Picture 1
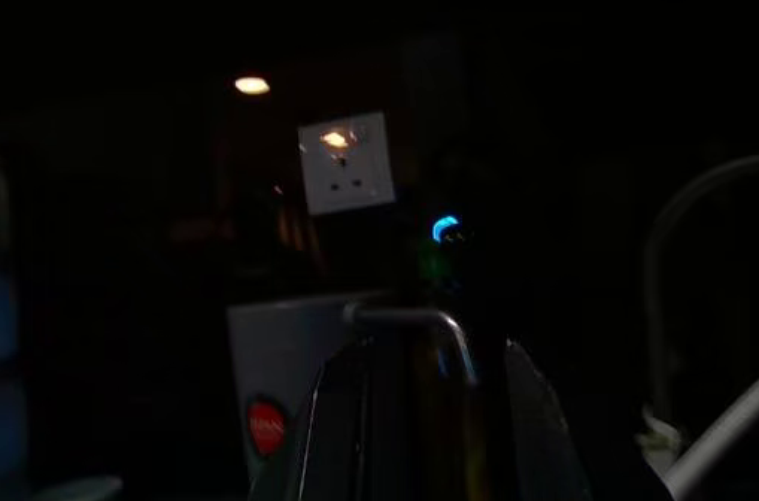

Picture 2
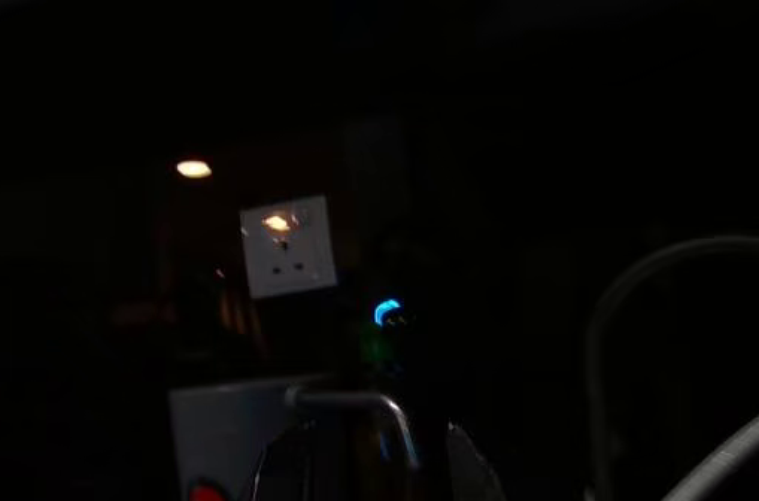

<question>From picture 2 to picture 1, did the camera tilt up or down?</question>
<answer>Down.</answer>
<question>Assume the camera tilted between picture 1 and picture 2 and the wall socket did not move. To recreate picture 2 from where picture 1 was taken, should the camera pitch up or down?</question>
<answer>Up.</answer>
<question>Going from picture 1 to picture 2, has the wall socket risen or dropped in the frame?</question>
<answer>Dropped.</answer>
